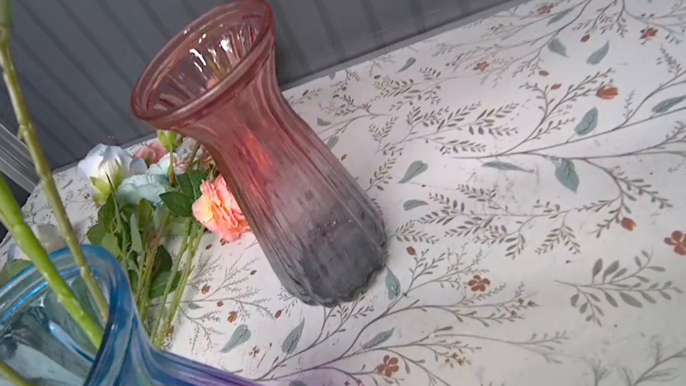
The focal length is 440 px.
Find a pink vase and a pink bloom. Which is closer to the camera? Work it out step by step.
Pink vase: at (289, 200), depth ~ 29.9 cm
Pink bloom: at (215, 208), depth ~ 46.4 cm
Depths: 29.9 < 46.4
Closer: pink vase
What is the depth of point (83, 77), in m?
0.712
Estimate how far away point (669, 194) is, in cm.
30.7
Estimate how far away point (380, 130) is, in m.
0.482
